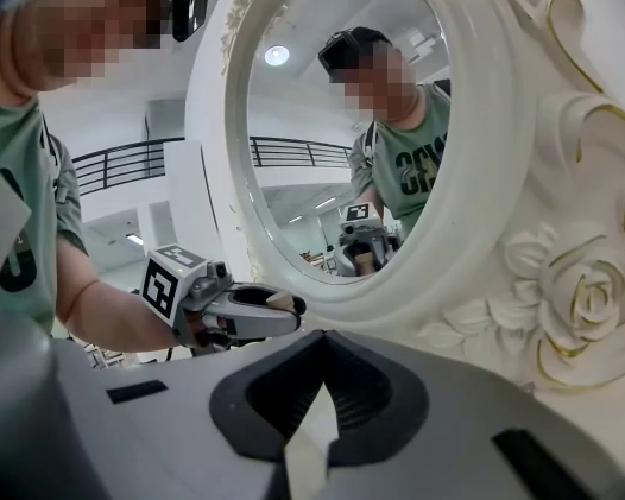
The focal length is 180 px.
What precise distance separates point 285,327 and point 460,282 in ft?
0.55

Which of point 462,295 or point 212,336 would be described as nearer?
point 462,295

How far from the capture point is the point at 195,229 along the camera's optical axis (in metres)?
1.01

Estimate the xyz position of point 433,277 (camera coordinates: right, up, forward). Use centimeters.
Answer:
(9.1, -2.1, 11.9)

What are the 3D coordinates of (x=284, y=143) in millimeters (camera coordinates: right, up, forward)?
(-712, 2649, 4040)

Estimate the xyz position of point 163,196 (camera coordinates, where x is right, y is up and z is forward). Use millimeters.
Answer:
(-2656, 930, 2617)

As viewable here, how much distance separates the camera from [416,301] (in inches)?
5.29

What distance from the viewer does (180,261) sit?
0.616 feet

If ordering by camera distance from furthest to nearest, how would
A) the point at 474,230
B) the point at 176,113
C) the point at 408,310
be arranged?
the point at 176,113 → the point at 408,310 → the point at 474,230

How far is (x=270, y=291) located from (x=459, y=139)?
0.25 meters

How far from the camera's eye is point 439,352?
128 millimetres

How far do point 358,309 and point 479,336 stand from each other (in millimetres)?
121

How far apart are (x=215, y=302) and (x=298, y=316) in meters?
0.10

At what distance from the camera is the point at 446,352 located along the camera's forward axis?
0.12 meters

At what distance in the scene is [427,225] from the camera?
0.11m

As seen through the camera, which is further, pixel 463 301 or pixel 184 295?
pixel 184 295

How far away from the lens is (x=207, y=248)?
103.6 cm

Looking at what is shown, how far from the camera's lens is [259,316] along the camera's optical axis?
0.582ft

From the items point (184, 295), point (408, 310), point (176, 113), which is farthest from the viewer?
point (176, 113)

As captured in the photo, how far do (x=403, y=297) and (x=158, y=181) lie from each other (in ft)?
13.07

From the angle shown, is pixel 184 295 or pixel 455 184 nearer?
pixel 455 184

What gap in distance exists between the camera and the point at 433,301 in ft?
0.40

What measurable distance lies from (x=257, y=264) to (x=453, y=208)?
1.380ft
